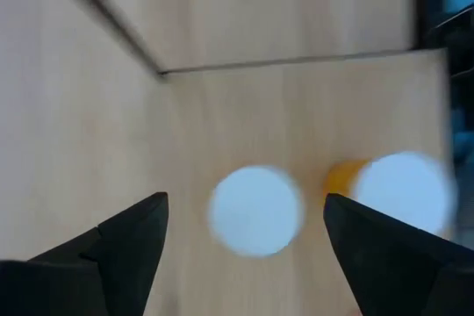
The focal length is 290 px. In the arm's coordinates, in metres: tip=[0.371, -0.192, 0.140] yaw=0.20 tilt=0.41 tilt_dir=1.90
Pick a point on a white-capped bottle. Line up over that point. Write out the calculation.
White-capped bottle: at (254, 211)
Where the gripper would land: (244, 202)
Error right in the image ≈ 0.005 m
Error up in the image ≈ -0.004 m
Image right, in the arm's axes = (cos(yaw), sin(yaw)) = (cos(0.20), sin(0.20)) = (0.980, 0.199)
Image up, in the arm's axes = (-sin(yaw), cos(yaw)) = (-0.199, 0.980)
Move = error right · image right + error up · image up = 0.005 · (0.980, 0.199) + (-0.004) · (-0.199, 0.980) = (0.006, -0.003) m
Goal = tip + move = (0.371, -0.192) + (0.006, -0.003) = (0.377, -0.195) m
Length of the move = √(0.006² + (-0.003)²) = 0.007 m
Already lined up (within 0.02 m)? 0.007 < 0.02, so yes
